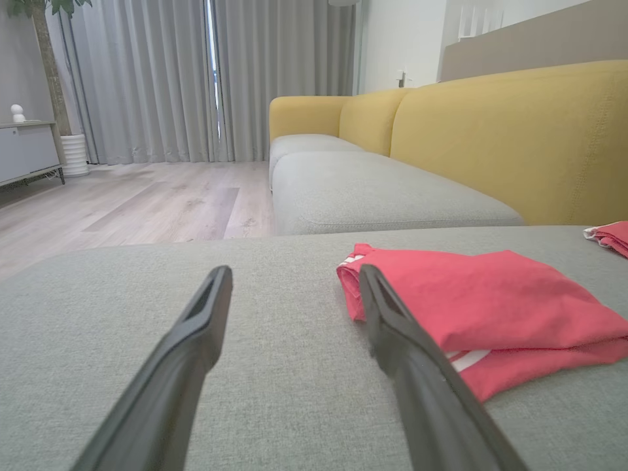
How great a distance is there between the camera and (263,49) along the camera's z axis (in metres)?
3.330

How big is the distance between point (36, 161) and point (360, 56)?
2.978m

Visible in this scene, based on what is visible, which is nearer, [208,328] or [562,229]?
[208,328]

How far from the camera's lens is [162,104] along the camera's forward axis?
3.369 m

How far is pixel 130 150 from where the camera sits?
11.405 feet

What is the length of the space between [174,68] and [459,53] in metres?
2.843

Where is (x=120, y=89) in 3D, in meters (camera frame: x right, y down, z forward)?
(-2.040, -1.551, 3.260)

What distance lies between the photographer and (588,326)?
24.9 centimetres

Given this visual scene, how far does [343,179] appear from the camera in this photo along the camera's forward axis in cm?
93.3

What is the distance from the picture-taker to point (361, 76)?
3.233m

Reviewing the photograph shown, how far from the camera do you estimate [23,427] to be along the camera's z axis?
0.586 feet

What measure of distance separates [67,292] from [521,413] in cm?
42.7

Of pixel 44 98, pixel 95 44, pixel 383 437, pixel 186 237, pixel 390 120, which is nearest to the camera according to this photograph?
pixel 383 437

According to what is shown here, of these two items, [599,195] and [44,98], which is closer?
[599,195]

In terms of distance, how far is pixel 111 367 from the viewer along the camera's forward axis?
225 mm

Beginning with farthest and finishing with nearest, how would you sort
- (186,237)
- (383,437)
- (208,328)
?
(186,237)
(383,437)
(208,328)

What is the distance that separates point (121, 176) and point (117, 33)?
156.7 centimetres

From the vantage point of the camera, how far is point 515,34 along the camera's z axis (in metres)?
1.274

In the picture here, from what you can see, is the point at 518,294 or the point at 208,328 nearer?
the point at 208,328

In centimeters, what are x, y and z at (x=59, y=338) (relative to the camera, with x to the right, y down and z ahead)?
(-22.0, 8.9, 25.4)

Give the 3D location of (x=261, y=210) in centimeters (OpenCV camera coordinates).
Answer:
(-31.3, -14.6, 188.5)

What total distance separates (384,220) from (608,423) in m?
0.521

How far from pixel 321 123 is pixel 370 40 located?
2.996 feet
